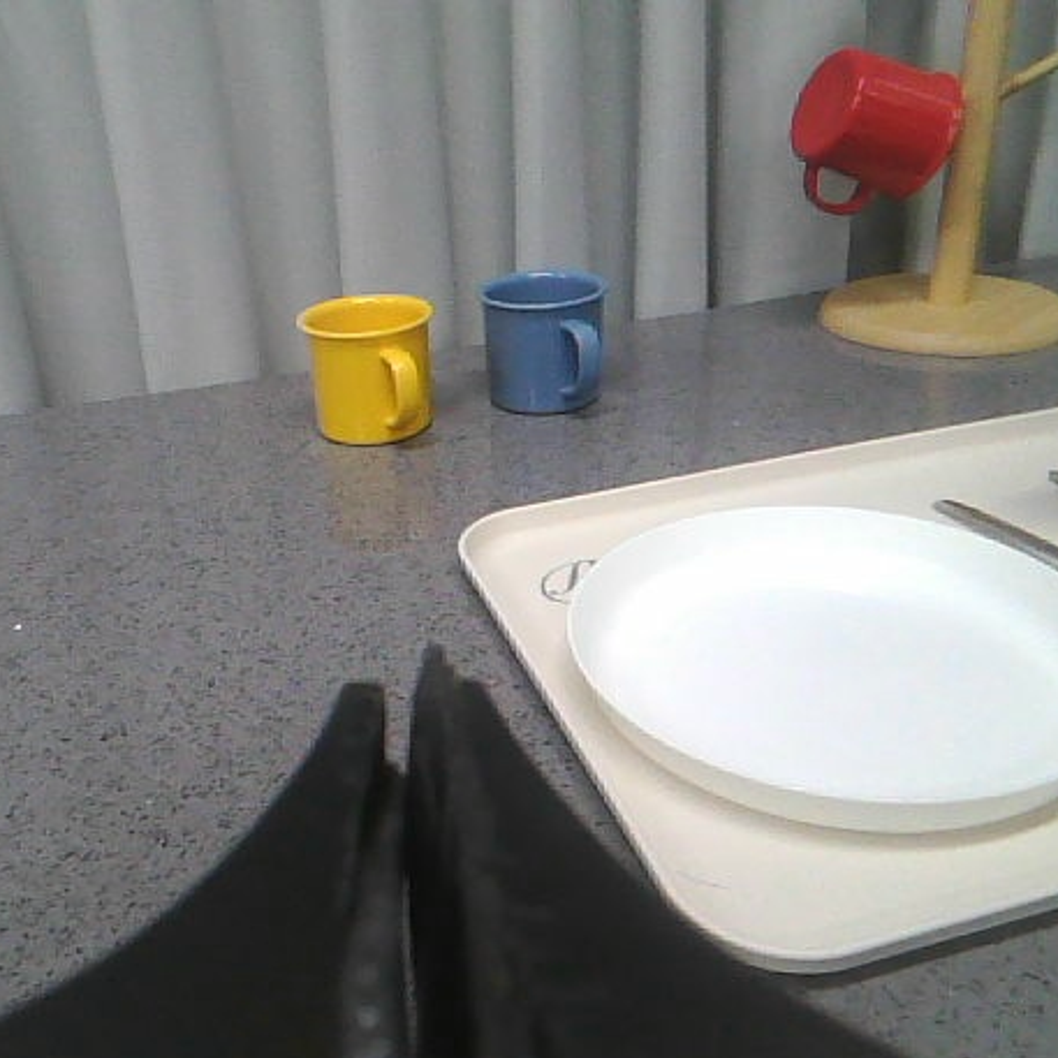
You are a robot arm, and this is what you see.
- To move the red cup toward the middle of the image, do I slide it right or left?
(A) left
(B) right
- (A)
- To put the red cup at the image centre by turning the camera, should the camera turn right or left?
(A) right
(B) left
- (A)
